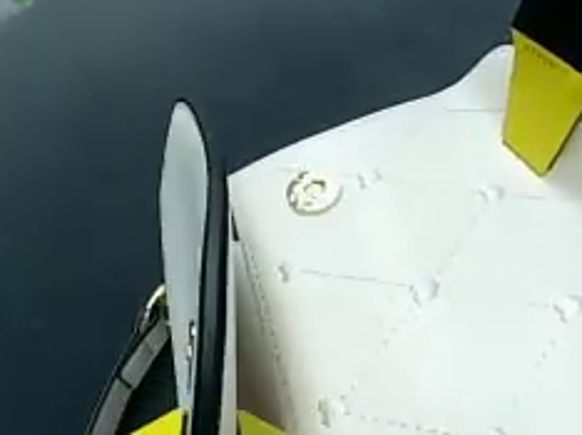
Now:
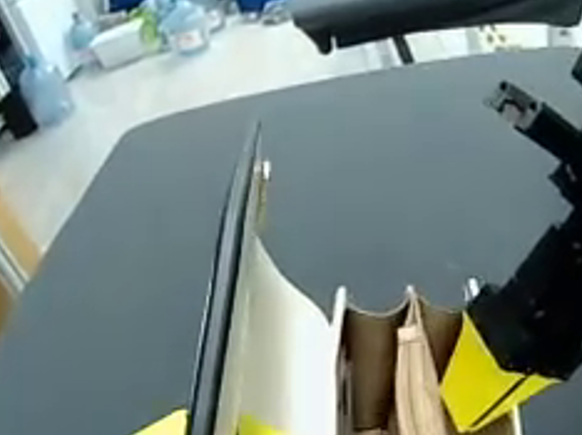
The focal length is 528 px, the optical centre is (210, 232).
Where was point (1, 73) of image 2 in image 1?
out of view
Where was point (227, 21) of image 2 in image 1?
out of view
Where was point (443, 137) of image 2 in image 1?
out of view
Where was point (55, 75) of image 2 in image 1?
out of view
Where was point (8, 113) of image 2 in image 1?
out of view
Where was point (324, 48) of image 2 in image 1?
out of view
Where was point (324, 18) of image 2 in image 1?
out of view
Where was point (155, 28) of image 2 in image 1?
out of view
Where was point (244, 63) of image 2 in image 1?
out of view
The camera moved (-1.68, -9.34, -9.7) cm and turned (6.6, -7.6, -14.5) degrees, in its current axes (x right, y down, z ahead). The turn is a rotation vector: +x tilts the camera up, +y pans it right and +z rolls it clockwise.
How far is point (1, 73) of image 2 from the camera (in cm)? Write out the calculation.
In image 1: out of view, so can't triangulate
Estimated depth: about 387.1 cm
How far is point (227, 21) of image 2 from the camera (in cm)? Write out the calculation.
In image 1: out of view, so can't triangulate
Estimated depth: about 442.8 cm
